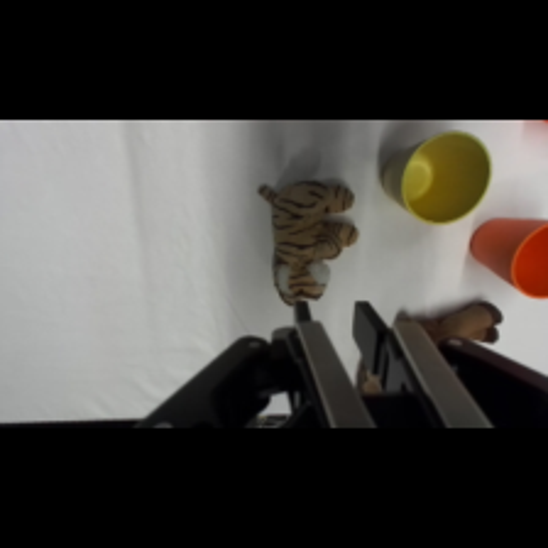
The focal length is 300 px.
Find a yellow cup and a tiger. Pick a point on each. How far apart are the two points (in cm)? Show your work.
Yellow cup: pixel (441, 177), depth ≈ 32.9 cm
Tiger: pixel (307, 238), depth ≈ 30.7 cm
Offset in the image plane ≈ 16.8 cm
Depth offset = 32.9 − 30.7 = 2.2 cm
Straight-line distance = √(offset in the image plane² + depth offset²) = √(16.8² + 2.2²) = 16.9 cm
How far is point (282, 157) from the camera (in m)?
0.336
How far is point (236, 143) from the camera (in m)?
0.329
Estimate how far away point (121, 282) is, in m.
0.378
